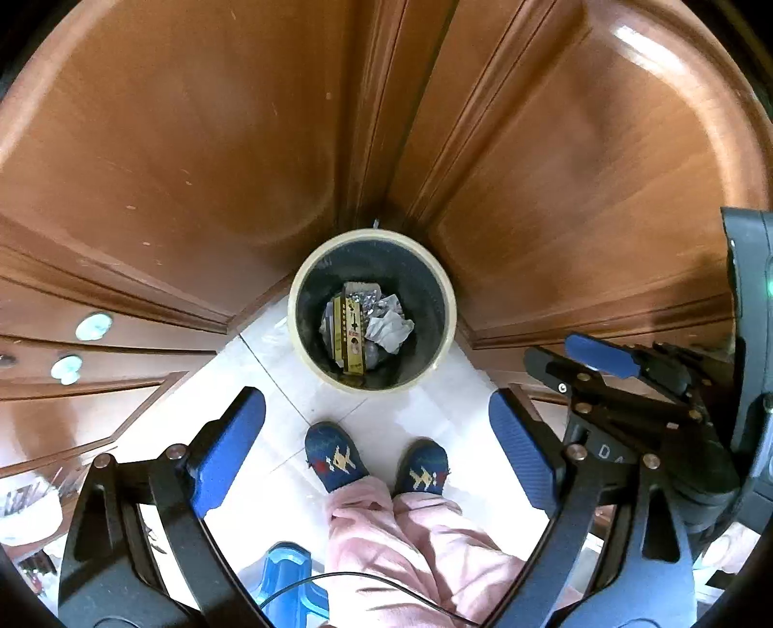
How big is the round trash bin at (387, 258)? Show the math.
Physical size ~ 25.5 cm
Edge pixels: (288, 303), (456, 317)
Apparent size = sqrt((456 - 288)**2 + (317 - 303)**2) = 169 px
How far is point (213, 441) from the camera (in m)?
0.073
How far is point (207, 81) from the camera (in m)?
0.106
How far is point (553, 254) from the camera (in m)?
0.266
